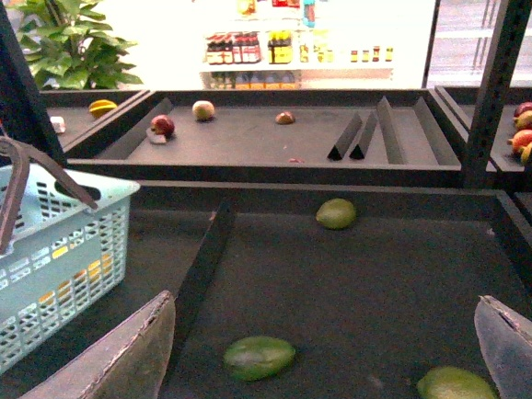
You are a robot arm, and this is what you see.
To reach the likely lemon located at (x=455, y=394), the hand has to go right.
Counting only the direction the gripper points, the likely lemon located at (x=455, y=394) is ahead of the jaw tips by 19.5 centimeters.
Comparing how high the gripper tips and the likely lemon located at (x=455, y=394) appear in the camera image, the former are higher.
